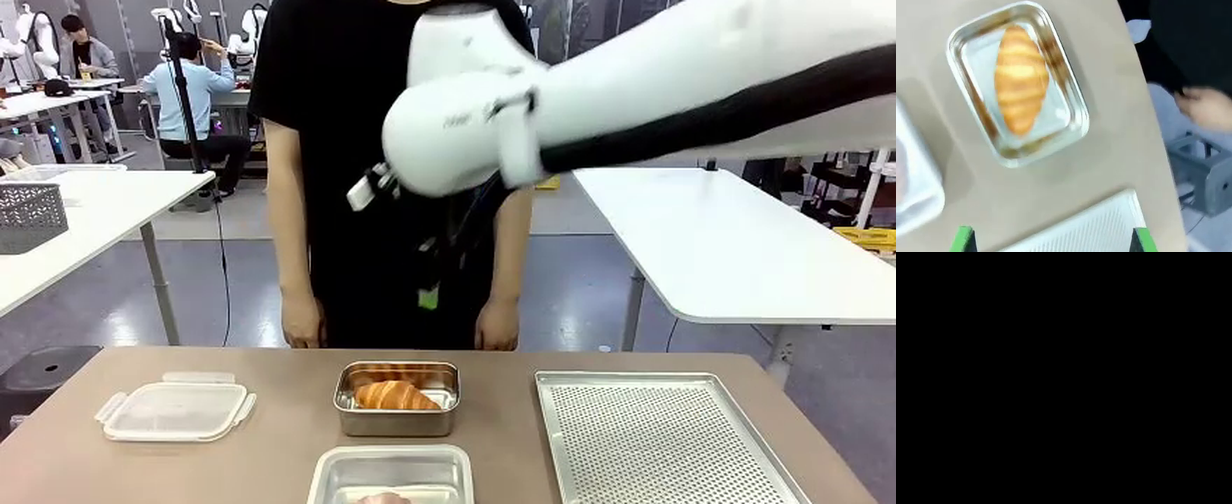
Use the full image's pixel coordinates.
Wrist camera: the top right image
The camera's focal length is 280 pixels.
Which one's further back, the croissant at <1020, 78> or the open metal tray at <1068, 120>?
the open metal tray
